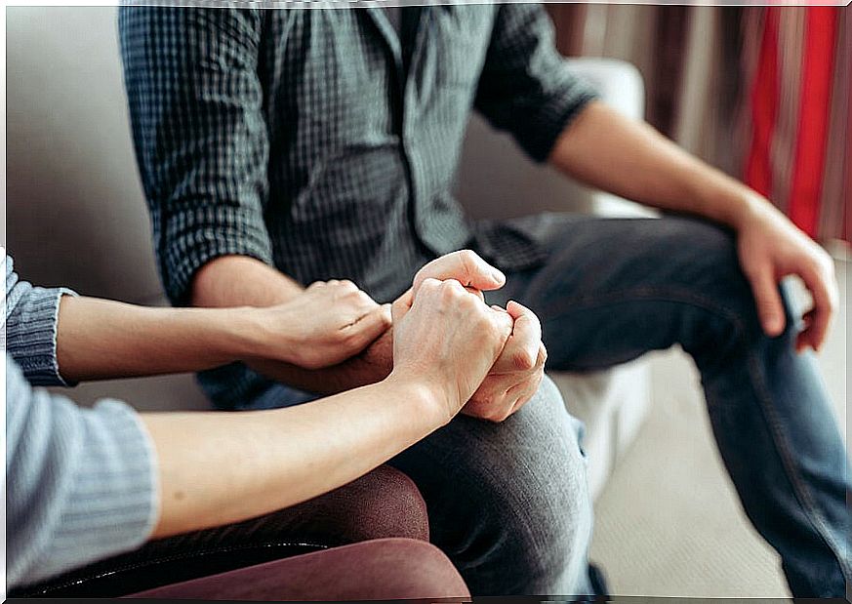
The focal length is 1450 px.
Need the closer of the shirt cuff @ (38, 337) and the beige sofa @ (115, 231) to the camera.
The shirt cuff.
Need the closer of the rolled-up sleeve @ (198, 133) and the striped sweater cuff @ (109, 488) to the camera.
The striped sweater cuff.
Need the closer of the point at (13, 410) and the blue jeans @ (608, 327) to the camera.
The point at (13, 410).
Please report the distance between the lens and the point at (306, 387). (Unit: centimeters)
144.4 cm.
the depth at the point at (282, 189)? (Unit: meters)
1.595 m.
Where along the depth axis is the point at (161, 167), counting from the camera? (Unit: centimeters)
150.3 cm.
